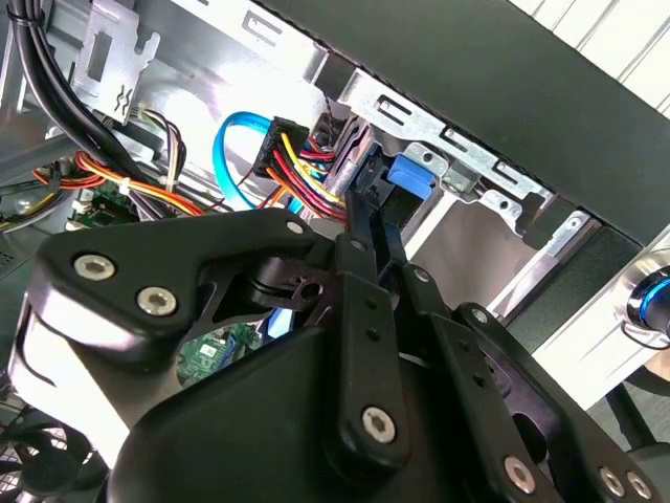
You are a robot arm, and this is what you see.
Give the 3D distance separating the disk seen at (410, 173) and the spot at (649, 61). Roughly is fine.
Around 25 centimeters.
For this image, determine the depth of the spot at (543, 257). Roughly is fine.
Around 16 centimeters.
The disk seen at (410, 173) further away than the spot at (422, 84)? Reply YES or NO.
YES.
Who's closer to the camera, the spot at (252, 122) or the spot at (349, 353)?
The spot at (349, 353).
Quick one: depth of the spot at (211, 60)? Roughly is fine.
Around 28 centimeters.
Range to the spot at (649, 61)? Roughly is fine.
Around 28 centimeters.
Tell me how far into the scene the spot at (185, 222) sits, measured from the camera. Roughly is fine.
Around 9 centimeters.
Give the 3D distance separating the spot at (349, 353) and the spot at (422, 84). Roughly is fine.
Around 9 centimeters.
